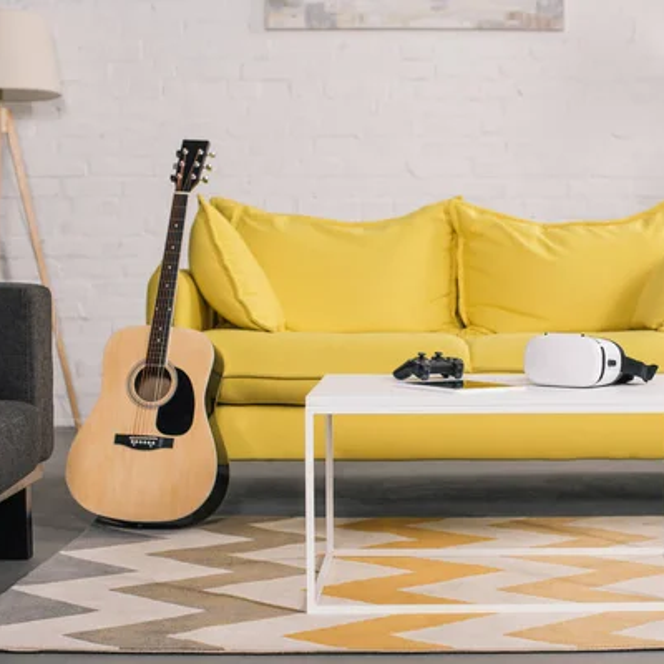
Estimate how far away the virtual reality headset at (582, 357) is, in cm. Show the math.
Edges: (523, 365), (657, 366)
Physical size ≈ 26.2 cm
Apparent size = √((657 - 523)² + (366 - 365)²) = 134 px
Focal length ≈ 1210 px
Depth = focal length × physical size / apparent size = 1210 × 26.2 / 134 = 236.6 cm
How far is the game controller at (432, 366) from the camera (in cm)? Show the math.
Edges: (393, 371), (464, 369)
Physical size ≈ 14.4 cm
Apparent size = √((464 - 393)² + (371 - 369)²) = 71 px
Depth = focal length × physical size / apparent size = 1210 × 14.4 / 71 = 245.4 cm
